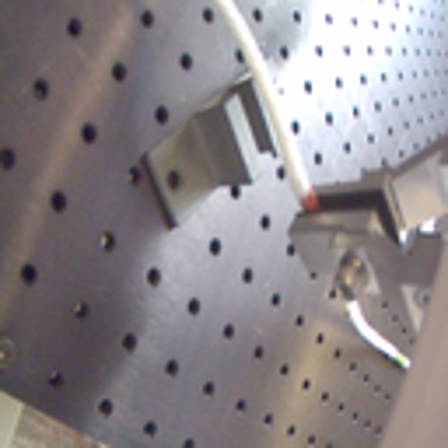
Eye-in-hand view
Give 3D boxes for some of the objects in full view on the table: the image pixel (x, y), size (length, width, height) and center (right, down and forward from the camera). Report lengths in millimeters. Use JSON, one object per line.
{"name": "metal bracket", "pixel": [225, 145], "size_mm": [53, 30, 29], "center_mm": [-4, -25, 164]}

